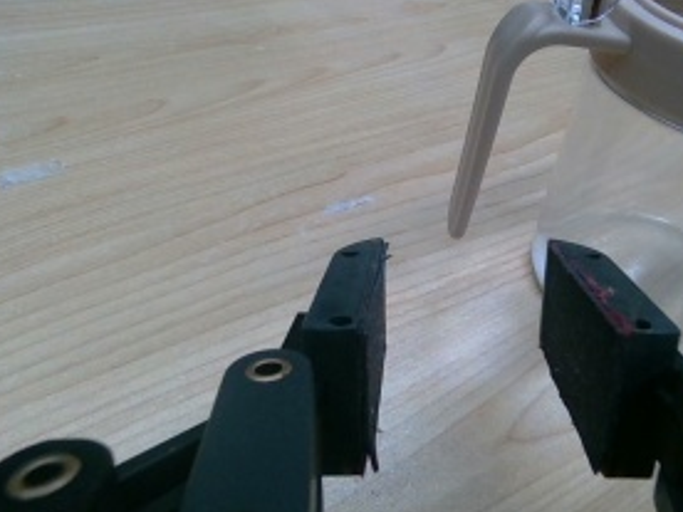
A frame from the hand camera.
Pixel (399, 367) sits 157 millimetres from the camera.
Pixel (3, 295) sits 181 millimetres from the camera.
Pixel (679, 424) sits 63 millimetres from the camera.
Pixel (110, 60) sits 302 millimetres from the camera.
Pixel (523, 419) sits 143 millimetres from the camera.
